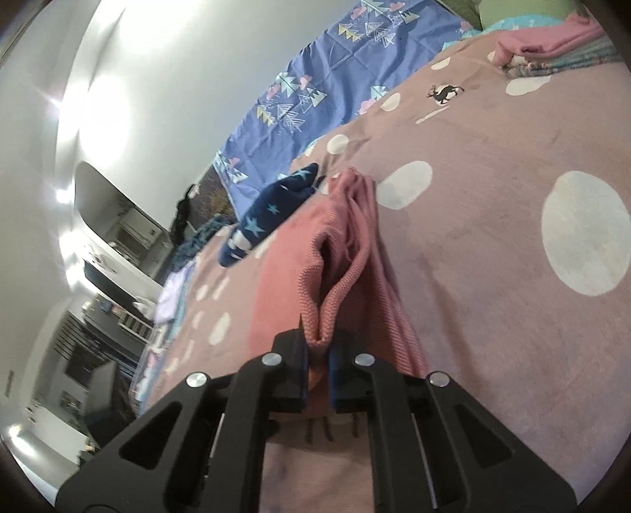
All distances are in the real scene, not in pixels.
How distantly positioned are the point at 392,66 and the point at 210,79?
105.9cm

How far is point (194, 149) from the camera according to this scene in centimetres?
140.9

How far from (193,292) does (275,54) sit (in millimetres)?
1269

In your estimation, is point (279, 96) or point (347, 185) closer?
point (347, 185)

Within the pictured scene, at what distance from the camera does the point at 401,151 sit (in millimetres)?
280

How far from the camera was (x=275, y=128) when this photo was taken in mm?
1071

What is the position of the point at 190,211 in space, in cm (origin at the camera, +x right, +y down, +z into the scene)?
(-86.5, -26.3, 149.4)

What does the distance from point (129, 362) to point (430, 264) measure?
5.029m

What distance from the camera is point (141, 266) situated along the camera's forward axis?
124.22 inches

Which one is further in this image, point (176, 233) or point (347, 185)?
point (176, 233)

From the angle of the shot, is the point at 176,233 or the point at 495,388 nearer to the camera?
the point at 495,388

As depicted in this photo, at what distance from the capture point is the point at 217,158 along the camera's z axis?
1.270 meters

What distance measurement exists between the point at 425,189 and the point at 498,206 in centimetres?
8.2

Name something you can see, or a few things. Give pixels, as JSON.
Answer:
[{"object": "pink garment", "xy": [339, 276]}]

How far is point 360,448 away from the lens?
114mm

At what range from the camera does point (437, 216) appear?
0.171 meters

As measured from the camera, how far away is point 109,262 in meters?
2.451

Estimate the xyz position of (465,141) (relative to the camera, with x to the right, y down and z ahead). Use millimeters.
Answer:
(145, -105, 184)
